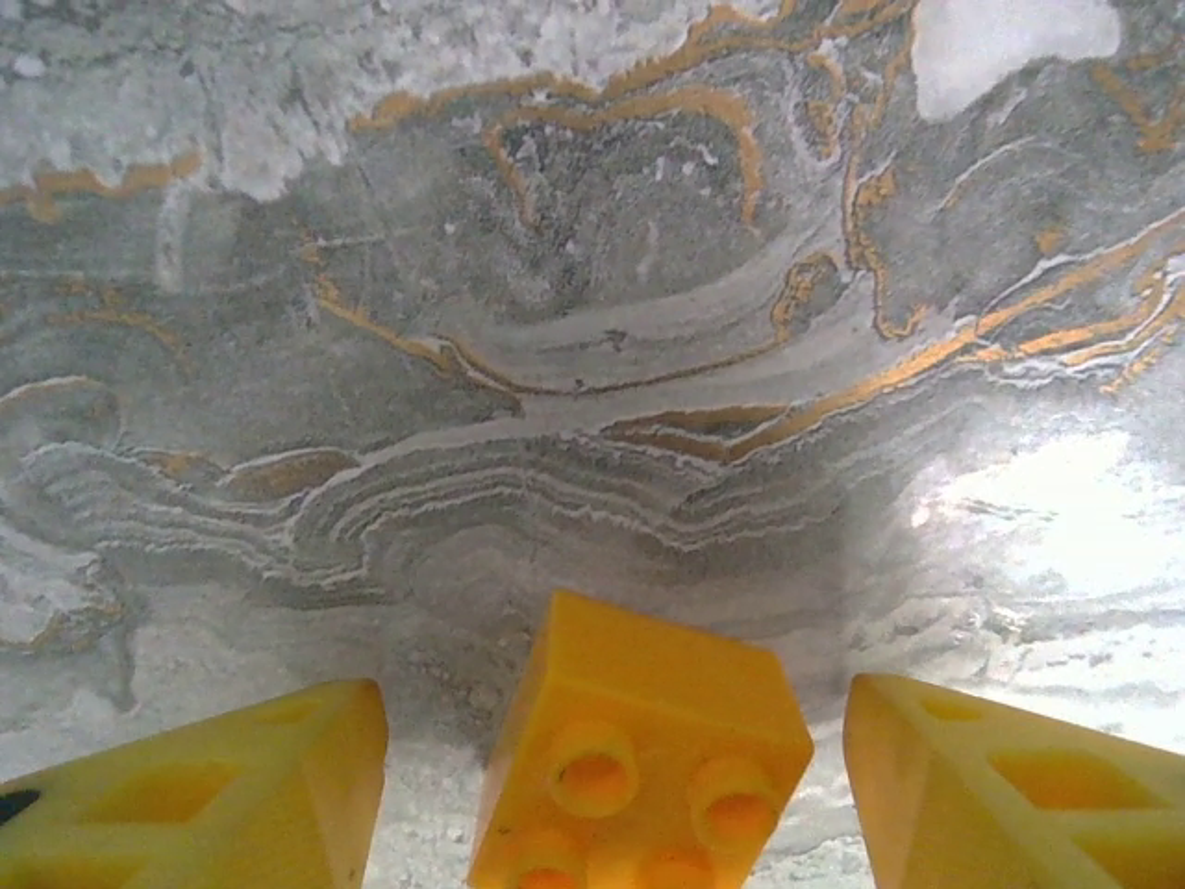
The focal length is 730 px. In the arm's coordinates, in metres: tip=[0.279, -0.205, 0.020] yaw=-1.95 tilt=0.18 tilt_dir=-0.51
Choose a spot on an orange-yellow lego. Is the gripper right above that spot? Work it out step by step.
Orange-yellow lego: pixel (639, 751)
Spot straight below the gripper: (611, 719)
Gap right in the picture ≈ 0.002 m
Gap up in the picture ≈ 0.005 m (measured in the arm's xy plane; from this camera angle, the point appears below the landing spot)
Picture right, in the arm's axes = (cos(yaw), sin(yaw)) = (cos(-1.95), sin(-1.95)) = (-0.370, -0.929)
Picture up, in the arm's axes = (-sin(yaw), cos(yaw)) = (0.929, -0.370)
Move = gap right * picture right + gap up * picture up = 0.002 * (-0.370, -0.929) + 0.005 * (0.929, -0.370) = (0.004, -0.004) m
New position = tip + move = (0.279, -0.205) + (0.004, -0.004) = (0.283, -0.209) m
Length of the move = sqrt(0.004^2 + (-0.004)^2) = 0.006 m
Lined up (within 0.02 m)? 0.006 < 0.02, so yes
